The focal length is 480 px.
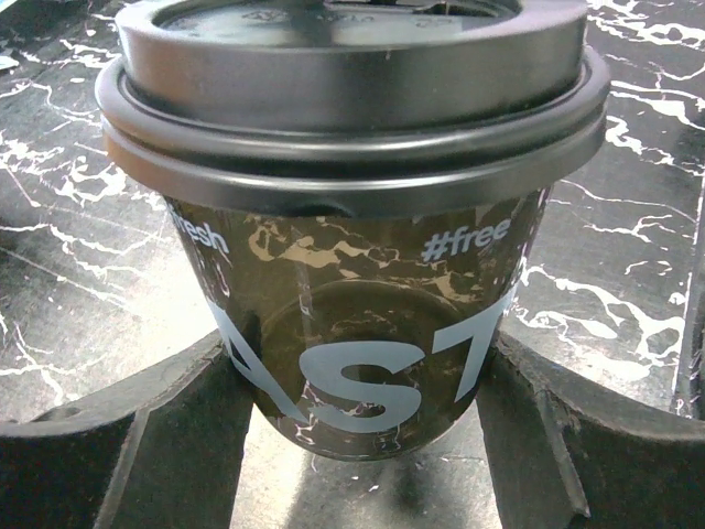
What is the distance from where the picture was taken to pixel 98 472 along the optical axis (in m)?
0.060

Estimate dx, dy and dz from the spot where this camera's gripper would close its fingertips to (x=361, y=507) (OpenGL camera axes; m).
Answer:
(-0.001, -0.077, -0.037)

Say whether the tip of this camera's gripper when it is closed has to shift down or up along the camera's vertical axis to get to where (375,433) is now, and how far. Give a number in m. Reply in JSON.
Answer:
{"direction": "down", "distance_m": 0.019}

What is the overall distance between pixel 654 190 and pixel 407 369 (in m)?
0.231

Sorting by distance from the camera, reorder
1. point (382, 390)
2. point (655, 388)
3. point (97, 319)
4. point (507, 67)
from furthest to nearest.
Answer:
point (97, 319), point (655, 388), point (382, 390), point (507, 67)

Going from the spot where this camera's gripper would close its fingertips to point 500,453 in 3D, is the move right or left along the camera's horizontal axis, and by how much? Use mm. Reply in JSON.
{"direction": "right", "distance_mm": 30}

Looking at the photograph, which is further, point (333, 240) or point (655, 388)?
point (655, 388)

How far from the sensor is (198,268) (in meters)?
0.087

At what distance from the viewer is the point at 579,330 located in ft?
0.704

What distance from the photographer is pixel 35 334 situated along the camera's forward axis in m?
0.243

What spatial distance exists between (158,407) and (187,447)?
14 mm

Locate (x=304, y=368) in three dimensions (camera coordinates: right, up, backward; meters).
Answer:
(-0.009, -0.020, -0.092)

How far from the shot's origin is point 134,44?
2.50 inches

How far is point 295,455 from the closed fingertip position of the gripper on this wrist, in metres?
0.084

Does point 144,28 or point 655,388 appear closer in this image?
point 144,28

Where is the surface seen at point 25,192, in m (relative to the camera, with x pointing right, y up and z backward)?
(-0.199, 0.044, -0.297)

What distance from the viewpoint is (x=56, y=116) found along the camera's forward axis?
333 millimetres

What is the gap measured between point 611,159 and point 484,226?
0.796ft

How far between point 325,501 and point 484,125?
174 millimetres

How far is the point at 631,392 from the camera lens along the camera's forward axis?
197 millimetres

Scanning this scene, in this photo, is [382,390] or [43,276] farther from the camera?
[43,276]

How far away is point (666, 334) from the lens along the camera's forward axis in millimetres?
209

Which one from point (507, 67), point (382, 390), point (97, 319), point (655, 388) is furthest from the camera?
point (97, 319)

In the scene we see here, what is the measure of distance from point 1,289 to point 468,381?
0.264 metres

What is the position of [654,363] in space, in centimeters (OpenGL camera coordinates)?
(13.4, -4.4, -20.3)

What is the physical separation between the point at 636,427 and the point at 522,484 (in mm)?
38

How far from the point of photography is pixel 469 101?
5.6 cm
